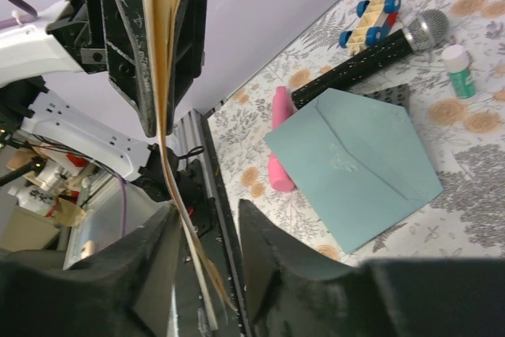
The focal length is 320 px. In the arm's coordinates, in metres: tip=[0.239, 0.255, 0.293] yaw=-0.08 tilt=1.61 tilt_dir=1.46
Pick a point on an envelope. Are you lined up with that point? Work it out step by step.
Envelope: pixel (347, 148)
Where the gripper would land, going straight down: (407, 331)
Error right in the image ≈ 0.020 m, ignoring height (the point only appears left of the landing spot because of the viewpoint)
Error up in the image ≈ 0.218 m
Image right, in the arm's axes = (cos(yaw), sin(yaw)) = (cos(-0.08), sin(-0.08)) = (0.997, -0.080)
Image up, in the arm's axes = (-sin(yaw), cos(yaw)) = (0.080, 0.997)
Move = error right × image right + error up × image up = 0.020 × (0.997, -0.080) + 0.218 × (0.080, 0.997) = (0.037, 0.216) m
Target = tip + move = (0.239, 0.255) + (0.037, 0.216) = (0.276, 0.471) m
Distance to move = √(0.037² + 0.216²) = 0.219 m
Lined up (within 0.02 m)? 0.219 ≥ 0.02, so no
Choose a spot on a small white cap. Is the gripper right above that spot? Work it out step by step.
Small white cap: pixel (454, 55)
Where the gripper would land, going straight down: (407, 331)
Error right in the image ≈ 0.163 m
Error up in the image ≈ 0.218 m
Image right, in the arm's axes = (cos(yaw), sin(yaw)) = (cos(-0.08), sin(-0.08)) = (0.997, -0.080)
Image up, in the arm's axes = (-sin(yaw), cos(yaw)) = (0.080, 0.997)
Move = error right × image right + error up × image up = 0.163 × (0.997, -0.080) + 0.218 × (0.080, 0.997) = (0.180, 0.204) m
Target = tip + move = (0.239, 0.255) + (0.180, 0.204) = (0.419, 0.459) m
Distance to move = √(0.180² + 0.204²) = 0.272 m
Lined up (within 0.02 m)? 0.272 ≥ 0.02, so no
